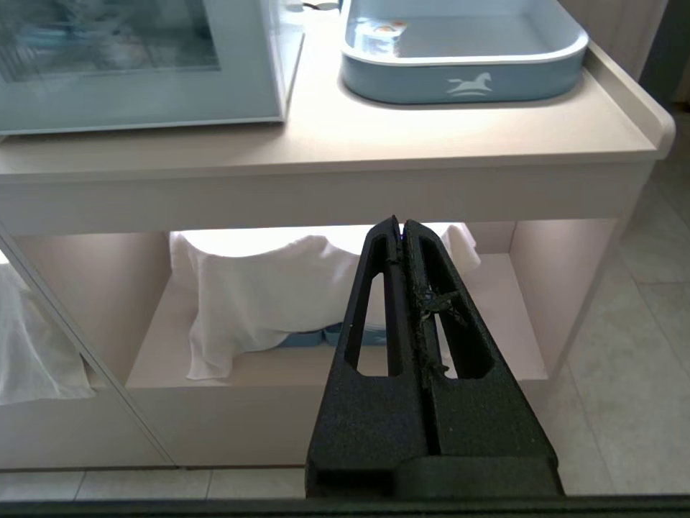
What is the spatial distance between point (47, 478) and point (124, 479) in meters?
0.19

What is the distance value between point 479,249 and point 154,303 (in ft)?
2.42

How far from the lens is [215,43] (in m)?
0.51

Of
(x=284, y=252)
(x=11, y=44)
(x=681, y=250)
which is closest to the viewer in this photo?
(x=11, y=44)

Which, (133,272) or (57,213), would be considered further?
(133,272)

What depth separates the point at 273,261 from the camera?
2.629 feet

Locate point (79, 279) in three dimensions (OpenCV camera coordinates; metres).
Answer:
(-0.435, 0.034, 0.785)

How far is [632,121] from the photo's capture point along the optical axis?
1.800ft

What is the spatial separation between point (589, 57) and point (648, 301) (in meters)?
1.08

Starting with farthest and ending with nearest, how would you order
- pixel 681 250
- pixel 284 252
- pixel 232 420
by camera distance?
pixel 681 250, pixel 232 420, pixel 284 252

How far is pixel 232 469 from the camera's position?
1.14 meters

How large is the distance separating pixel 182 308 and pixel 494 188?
73.2 centimetres

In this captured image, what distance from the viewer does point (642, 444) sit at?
1144mm

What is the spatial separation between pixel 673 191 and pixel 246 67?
1.87m

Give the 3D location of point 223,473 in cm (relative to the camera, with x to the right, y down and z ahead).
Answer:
(-29.2, 51.6, 113.5)

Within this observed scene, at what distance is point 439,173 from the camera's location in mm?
531

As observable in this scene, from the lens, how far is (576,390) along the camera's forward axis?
1.25 metres

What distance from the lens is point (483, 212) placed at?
1.873 ft

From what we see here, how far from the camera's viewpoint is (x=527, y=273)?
951mm

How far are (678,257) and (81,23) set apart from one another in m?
1.77

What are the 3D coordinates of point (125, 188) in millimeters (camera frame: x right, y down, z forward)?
(-257, -82, 561)

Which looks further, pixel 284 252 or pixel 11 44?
pixel 284 252

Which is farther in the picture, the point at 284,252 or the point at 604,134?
the point at 284,252
